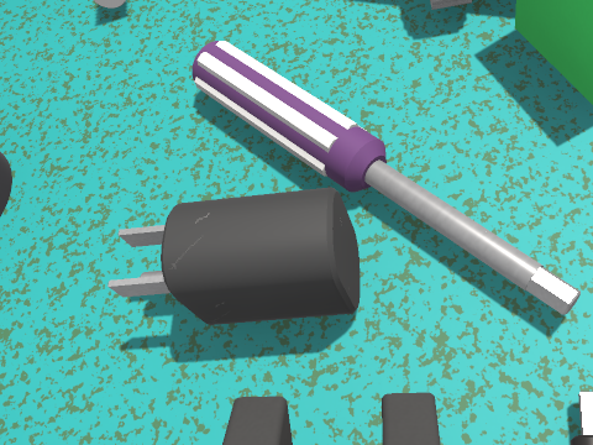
Input: Is the gripper's aim off the screwdriver @ (356, 160) by no more than 1.7 cm?
Output: No.
Input: Along the tool's pointing axis, how far past the tip is the plug @ (253, 257) in centimeters?
Output: 2.0
Input: What two moves in the plane normal to the approach direction would put the TCP in line with the plug @ (253, 257) in centimeters? Use signs: + is right and up.
Output: -1.7, 3.0
Input: How should I move, left or right, to get my gripper in line with the spot at pixel (124, 393)?
Output: left
Input: Alignment to the spot at pixel (75, 109), two components please: lateral and vertical. [centimeters] Positive means right and up.
Output: -8.9, 3.4
Input: gripper pushed 8.6 cm where it points... still short of the screwdriver @ (356, 160)?
Output: No.
Input: Report the depth value at the spot at pixel (124, 393). [centimeters]
Output: 14.8
